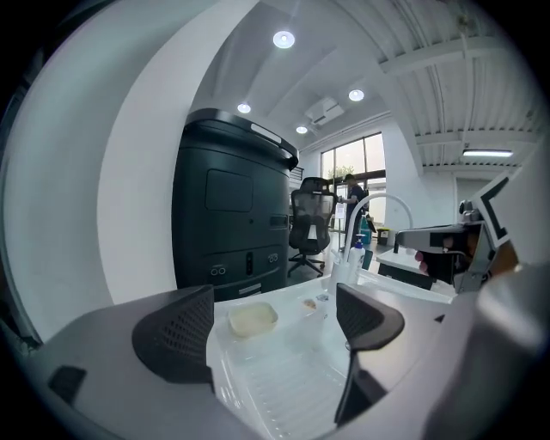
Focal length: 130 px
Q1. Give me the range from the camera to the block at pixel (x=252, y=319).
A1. 0.26 m.

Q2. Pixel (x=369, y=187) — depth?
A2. 4.29 m.

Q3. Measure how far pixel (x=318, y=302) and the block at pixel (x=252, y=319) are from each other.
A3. 0.20 m.

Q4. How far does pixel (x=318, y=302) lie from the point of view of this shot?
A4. 0.35 m.

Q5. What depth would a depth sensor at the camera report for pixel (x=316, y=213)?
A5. 1.38 m.

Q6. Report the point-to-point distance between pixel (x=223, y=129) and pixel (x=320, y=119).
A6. 5.62 m.

